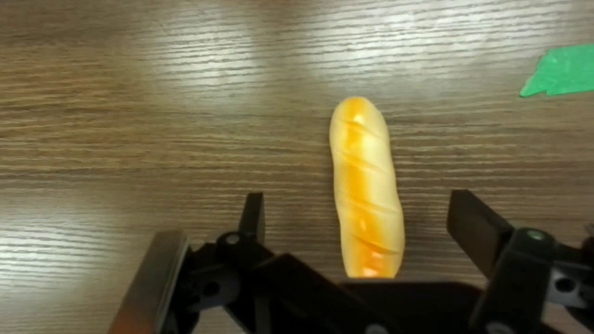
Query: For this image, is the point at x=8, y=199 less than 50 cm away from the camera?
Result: yes
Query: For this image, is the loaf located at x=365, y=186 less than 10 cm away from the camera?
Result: no
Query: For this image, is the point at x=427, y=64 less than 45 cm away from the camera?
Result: yes
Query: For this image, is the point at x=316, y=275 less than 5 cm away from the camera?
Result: no
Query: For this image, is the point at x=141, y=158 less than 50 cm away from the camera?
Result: yes
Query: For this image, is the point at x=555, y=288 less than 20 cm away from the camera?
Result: yes
